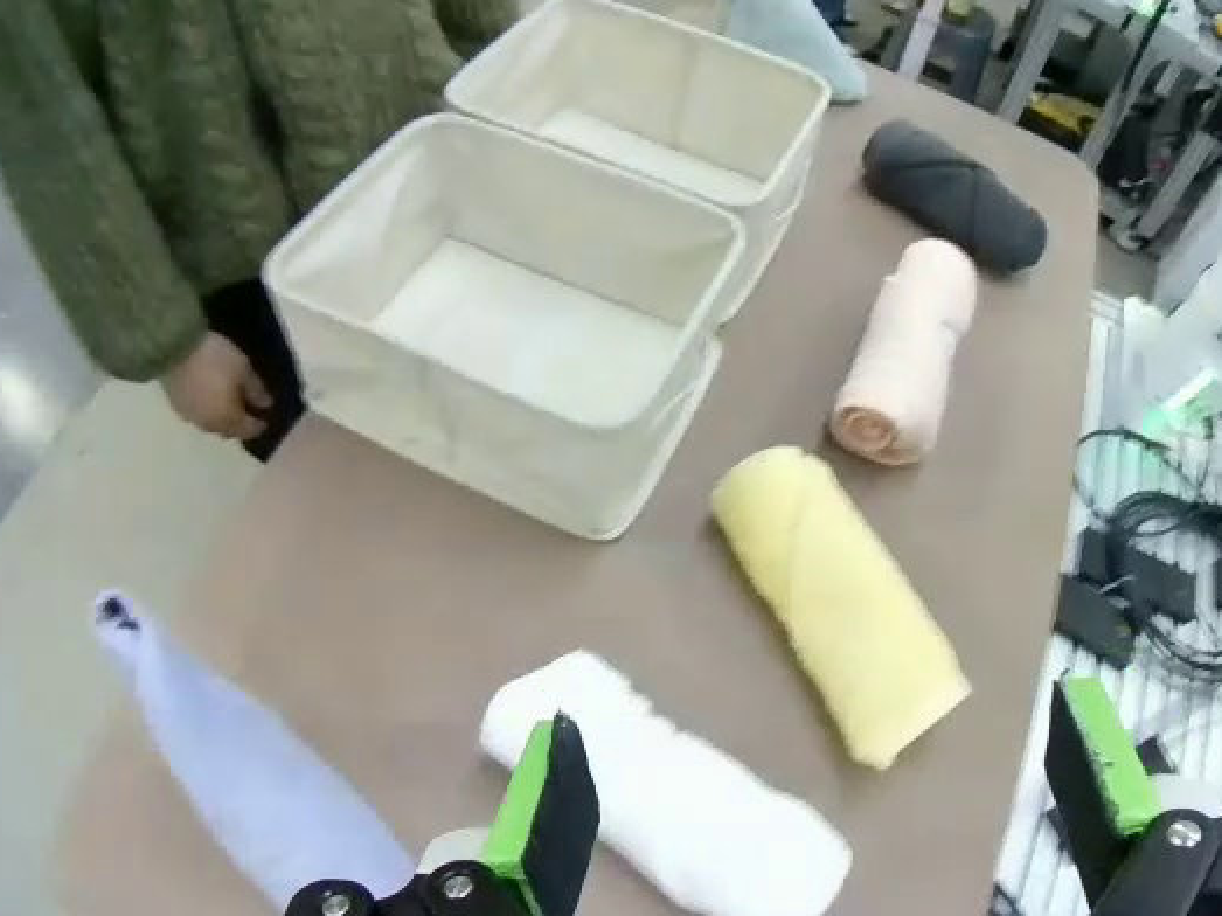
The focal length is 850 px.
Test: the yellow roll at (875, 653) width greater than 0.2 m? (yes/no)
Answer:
No.
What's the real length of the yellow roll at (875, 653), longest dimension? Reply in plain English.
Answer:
Looks like 0.213 m.
